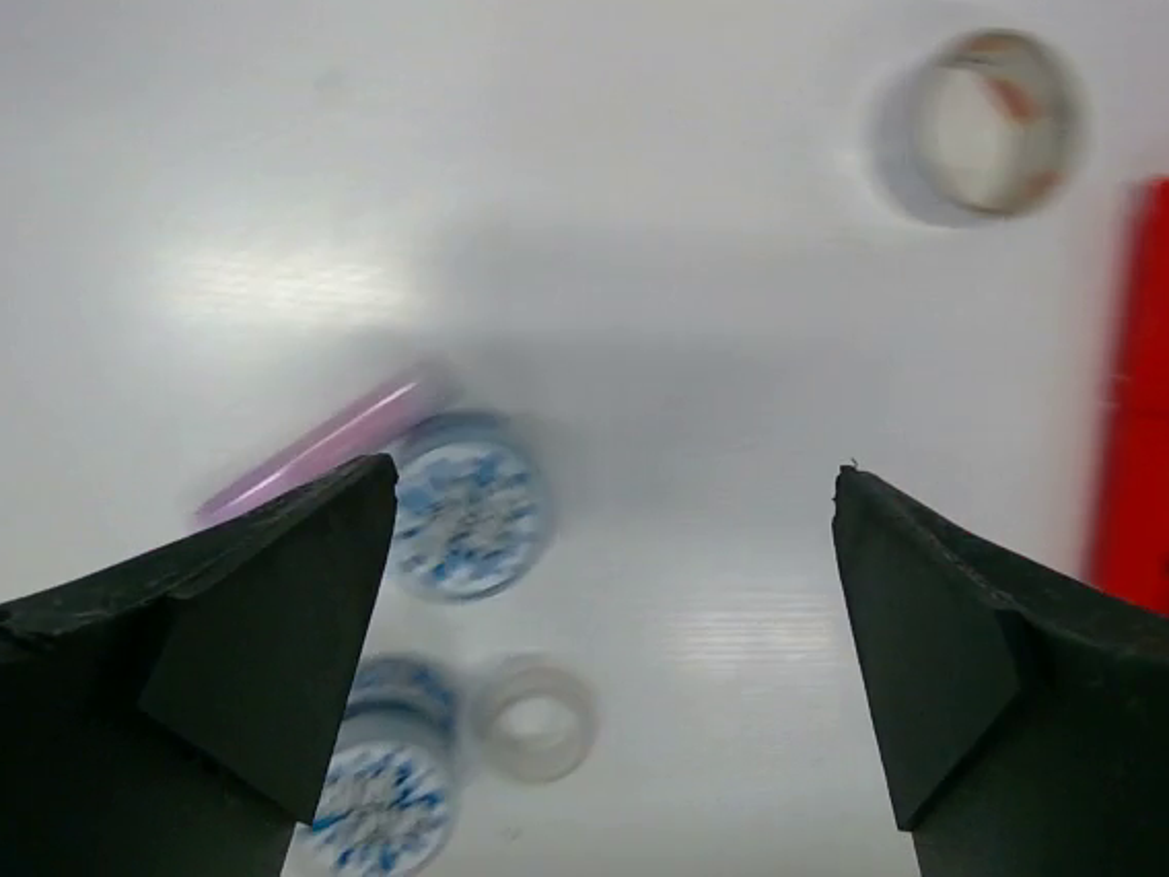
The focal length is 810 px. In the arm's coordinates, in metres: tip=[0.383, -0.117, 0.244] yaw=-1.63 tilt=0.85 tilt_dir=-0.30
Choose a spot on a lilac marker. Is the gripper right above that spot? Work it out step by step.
Lilac marker: pixel (416, 394)
Spot straight below the gripper: (501, 393)
Error right in the picture ≈ -0.037 m
Error up in the picture ≈ 0.001 m
Picture right, in the arm's axes = (cos(yaw), sin(yaw)) = (cos(-1.63), sin(-1.63)) = (-0.059, -0.998)
Picture up, in the arm's axes = (-sin(yaw), cos(yaw)) = (0.998, -0.059)
Move = error right · picture right + error up · picture up = -0.037 · (-0.059, -0.998) + 0.001 · (0.998, -0.059) = (0.003, 0.037) m
New position = tip + move = (0.383, -0.117) + (0.003, 0.037) = (0.386, -0.080) m
Distance to move = √(0.003² + 0.037²) = 0.037 m
Lined up (within 0.02 m)? 0.037 ≥ 0.02, so no
